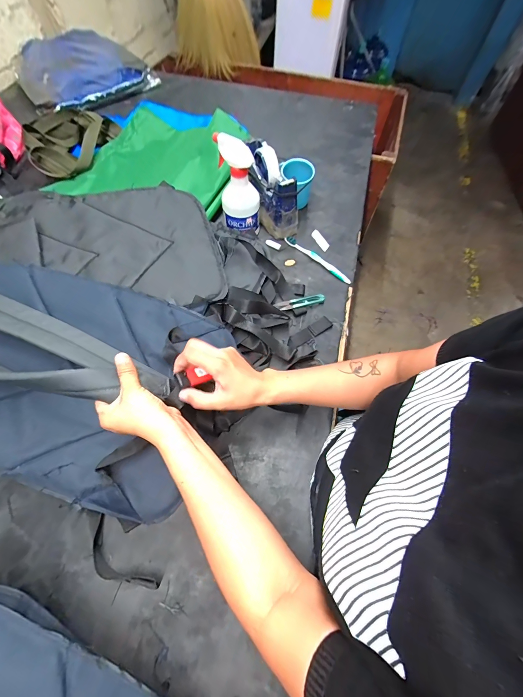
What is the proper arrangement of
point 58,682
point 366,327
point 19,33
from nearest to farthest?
point 58,682, point 19,33, point 366,327

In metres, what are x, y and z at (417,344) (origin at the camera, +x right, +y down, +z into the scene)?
(0.826, -0.024, 1.463)

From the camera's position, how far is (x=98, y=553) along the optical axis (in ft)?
1.200

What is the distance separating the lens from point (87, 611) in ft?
1.141

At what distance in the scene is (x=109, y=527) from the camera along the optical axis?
0.380m

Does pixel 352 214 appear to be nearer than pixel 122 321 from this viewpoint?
No

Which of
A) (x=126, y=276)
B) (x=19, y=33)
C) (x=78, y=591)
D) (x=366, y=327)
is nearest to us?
(x=78, y=591)

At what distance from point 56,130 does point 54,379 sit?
0.808 m

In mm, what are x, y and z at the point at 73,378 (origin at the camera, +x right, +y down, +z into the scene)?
(-220, 34, 322)

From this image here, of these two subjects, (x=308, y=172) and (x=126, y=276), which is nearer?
(x=126, y=276)

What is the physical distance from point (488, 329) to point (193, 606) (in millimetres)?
465

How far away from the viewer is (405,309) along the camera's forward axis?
1.534m

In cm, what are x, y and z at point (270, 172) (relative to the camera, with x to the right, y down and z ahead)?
(1.9, -36.9, 57.9)

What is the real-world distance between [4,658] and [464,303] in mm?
2017

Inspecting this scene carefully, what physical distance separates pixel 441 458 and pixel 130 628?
418 mm

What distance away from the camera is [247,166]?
491 millimetres

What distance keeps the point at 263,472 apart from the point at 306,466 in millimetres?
66

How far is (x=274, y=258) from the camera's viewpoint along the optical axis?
599 mm

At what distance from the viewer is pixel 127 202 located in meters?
0.547

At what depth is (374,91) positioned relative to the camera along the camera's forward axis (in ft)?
4.595

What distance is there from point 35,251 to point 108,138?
0.470 meters

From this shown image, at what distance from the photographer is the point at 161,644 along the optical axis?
1.090 feet

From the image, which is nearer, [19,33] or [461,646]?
[461,646]
